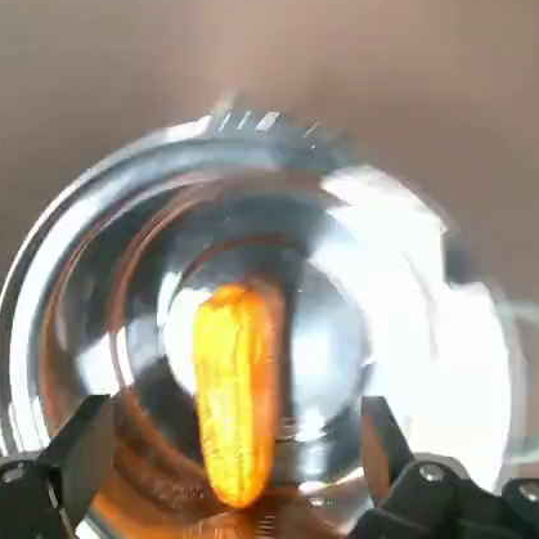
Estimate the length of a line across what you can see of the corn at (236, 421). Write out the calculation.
Real size ≈ 12.7 cm
Endpoints: (236, 283), (236, 507)
Size in the image = 507 - 283 = 224 px
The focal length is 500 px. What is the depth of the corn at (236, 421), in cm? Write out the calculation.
Depth = focal length · real size / size in the image = 500 · 12.7 / 224 = 28.3 cm
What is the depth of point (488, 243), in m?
0.325
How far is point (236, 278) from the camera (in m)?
0.325
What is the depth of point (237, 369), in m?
0.270
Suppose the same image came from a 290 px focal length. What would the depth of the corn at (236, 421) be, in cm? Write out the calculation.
Depth = focal length · real size / size in the image = 290 · 12.7 / 224 = 16.4 cm
